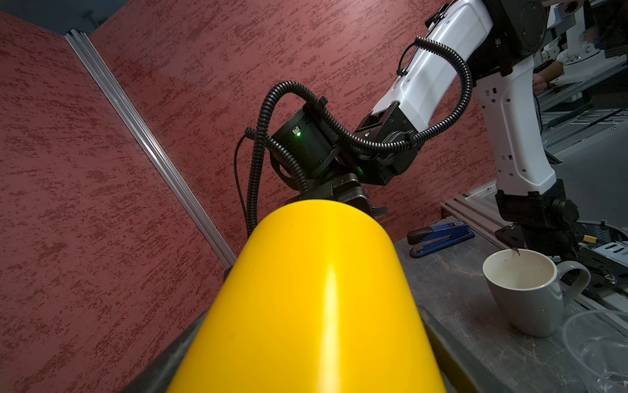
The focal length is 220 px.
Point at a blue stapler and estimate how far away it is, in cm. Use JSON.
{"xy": [435, 238], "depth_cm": 57.2}
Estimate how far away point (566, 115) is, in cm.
76.4
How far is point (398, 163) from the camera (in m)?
0.239
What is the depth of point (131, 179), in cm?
58.8
